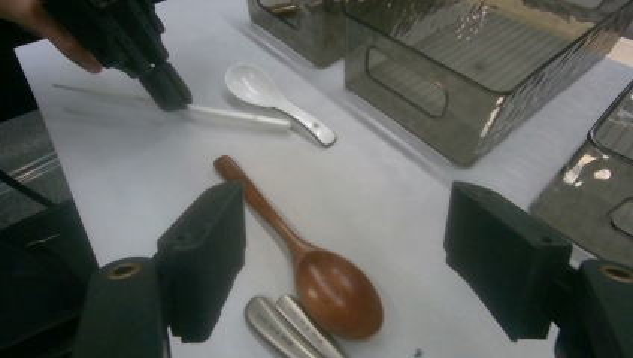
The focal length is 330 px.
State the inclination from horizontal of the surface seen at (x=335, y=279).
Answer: roughly 9°
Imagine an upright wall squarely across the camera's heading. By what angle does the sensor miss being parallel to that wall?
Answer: roughly 53°
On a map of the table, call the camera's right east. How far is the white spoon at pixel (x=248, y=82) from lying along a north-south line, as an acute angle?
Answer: roughly 53°
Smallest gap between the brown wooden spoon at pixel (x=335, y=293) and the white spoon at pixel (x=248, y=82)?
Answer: roughly 65 millimeters
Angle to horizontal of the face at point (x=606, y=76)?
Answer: roughly 0°
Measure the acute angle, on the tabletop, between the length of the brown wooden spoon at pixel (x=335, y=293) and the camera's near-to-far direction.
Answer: roughly 38°
